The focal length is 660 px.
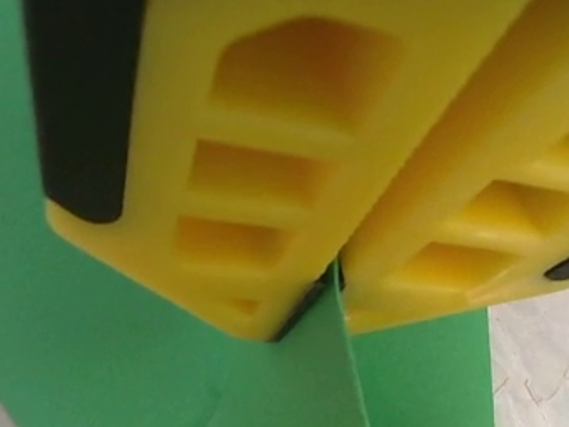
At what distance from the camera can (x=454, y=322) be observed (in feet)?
0.412

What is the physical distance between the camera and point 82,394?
0.400 ft

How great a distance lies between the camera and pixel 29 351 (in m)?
0.126

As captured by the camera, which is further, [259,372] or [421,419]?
[421,419]

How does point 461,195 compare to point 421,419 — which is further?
point 421,419

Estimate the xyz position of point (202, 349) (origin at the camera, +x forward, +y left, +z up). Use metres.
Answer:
(0.125, 0.015, -0.026)

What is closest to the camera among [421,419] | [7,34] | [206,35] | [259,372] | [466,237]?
[206,35]

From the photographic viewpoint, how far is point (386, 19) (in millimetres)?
36

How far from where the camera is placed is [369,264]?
0.209 ft

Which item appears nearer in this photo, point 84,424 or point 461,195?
point 461,195

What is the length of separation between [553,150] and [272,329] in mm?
41

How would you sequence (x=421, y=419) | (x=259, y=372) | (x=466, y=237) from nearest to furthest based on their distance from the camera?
(x=466, y=237), (x=259, y=372), (x=421, y=419)

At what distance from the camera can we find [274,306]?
0.234 feet

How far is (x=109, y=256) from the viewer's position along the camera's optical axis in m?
0.059

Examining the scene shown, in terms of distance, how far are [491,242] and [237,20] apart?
0.112 ft

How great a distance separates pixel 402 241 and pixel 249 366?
4.7 centimetres

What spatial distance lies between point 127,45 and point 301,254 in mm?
28

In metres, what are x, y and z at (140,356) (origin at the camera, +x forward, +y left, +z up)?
(0.124, 0.027, -0.027)

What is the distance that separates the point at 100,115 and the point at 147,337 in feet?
0.293

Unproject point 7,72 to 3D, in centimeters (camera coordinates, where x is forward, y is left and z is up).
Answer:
(15.4, 6.0, 3.0)

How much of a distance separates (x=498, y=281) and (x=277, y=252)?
24mm

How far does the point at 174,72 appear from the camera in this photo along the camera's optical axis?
0.130 feet

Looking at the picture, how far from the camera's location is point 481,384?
12.1 centimetres
